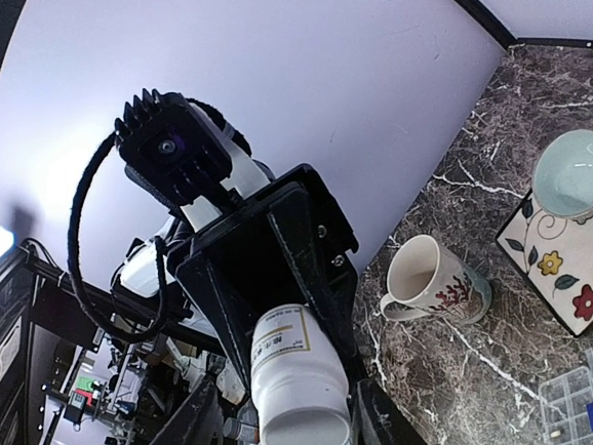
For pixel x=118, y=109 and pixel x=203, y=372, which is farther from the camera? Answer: Pixel x=203, y=372.
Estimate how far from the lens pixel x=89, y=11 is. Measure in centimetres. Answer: Approx. 51.5 centimeters.
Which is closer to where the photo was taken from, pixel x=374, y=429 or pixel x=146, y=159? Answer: Pixel x=374, y=429.
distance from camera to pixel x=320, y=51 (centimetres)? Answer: Approx. 61.9 centimeters.
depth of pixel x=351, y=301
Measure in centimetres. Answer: Approx. 17.2 centimeters.
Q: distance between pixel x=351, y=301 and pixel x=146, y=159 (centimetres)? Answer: Approx. 11.8 centimeters.
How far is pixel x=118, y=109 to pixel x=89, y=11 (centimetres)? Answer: Approx. 21.4 centimeters.
